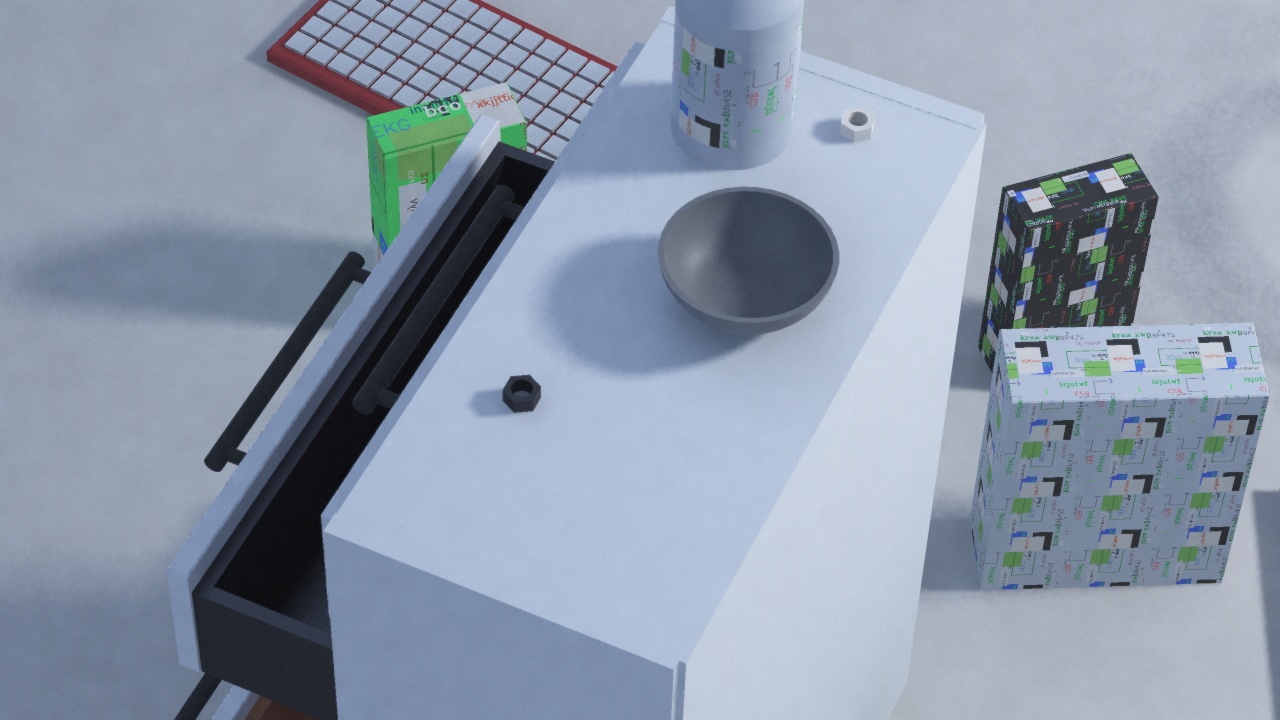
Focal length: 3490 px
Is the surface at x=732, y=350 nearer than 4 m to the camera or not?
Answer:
Yes
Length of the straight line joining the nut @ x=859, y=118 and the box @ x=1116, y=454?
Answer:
Around 0.4 m
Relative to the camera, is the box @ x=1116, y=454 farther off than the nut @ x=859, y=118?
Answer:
Yes
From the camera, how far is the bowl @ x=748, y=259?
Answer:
Around 1.7 m
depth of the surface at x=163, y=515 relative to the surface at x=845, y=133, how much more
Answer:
Around 0.5 m
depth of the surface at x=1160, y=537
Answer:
Around 2.2 m
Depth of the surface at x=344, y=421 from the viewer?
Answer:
Around 1.8 m
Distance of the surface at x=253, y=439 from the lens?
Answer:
Around 2.3 m
